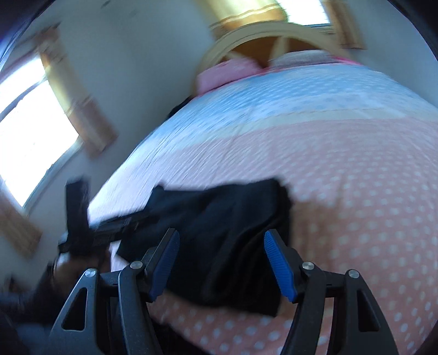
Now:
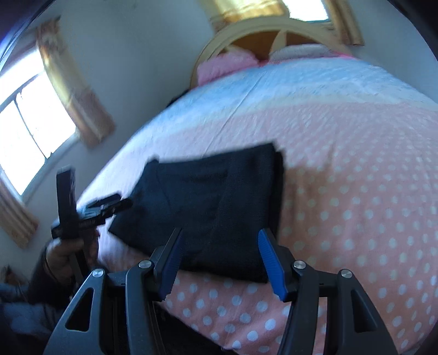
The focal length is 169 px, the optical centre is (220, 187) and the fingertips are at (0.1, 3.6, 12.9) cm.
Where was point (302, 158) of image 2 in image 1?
[313, 190]
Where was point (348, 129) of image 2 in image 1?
[357, 155]
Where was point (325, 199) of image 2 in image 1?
[335, 237]
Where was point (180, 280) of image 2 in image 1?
[198, 311]
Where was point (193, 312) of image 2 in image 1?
[210, 339]
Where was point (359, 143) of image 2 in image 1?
[369, 172]
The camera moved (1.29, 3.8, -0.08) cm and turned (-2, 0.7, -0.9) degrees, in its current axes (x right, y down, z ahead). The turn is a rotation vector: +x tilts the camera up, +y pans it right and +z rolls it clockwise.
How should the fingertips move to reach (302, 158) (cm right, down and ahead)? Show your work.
Same point in image 1: (313, 190)
Lens distortion: too large to triangulate
Estimated depth ~ 20.5 cm
Right of the camera ~ 11.0 cm
Down from the camera ~ -4.0 cm
From the fingertips = (right, down, depth) - fingertips = (11.0, -4.0, 20.5) - (0.1, 3.6, 12.9) = (10.9, -7.6, 7.6) cm
Is that point where the fingertips would close? no
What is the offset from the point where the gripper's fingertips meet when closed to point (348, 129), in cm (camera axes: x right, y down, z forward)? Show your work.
Same point in image 1: (357, 155)
Lens distortion: too large to triangulate
Estimated depth ~ 20.4 cm
Right of the camera ~ 20.8 cm
Down from the camera ~ -9.5 cm
From the fingertips = (right, down, depth) - fingertips = (20.8, -9.5, 20.4) - (0.1, 3.6, 12.9) = (20.7, -13.1, 7.5) cm
Is that point where the fingertips would close? no
